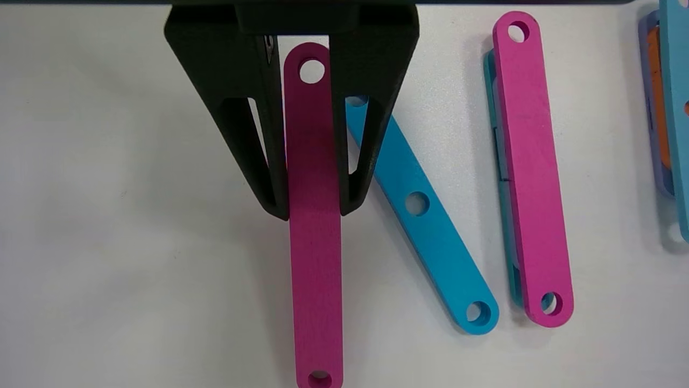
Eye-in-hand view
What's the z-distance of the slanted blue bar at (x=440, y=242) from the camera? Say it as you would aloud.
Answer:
six inches
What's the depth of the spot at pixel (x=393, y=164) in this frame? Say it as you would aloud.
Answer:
six inches
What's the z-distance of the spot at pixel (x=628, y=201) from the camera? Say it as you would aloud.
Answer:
six inches
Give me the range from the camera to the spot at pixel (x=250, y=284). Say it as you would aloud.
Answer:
five inches
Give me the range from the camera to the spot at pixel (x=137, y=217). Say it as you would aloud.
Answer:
five inches
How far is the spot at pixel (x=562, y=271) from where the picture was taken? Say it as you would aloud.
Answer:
five inches
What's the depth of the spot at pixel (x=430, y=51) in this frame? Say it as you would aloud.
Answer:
six inches
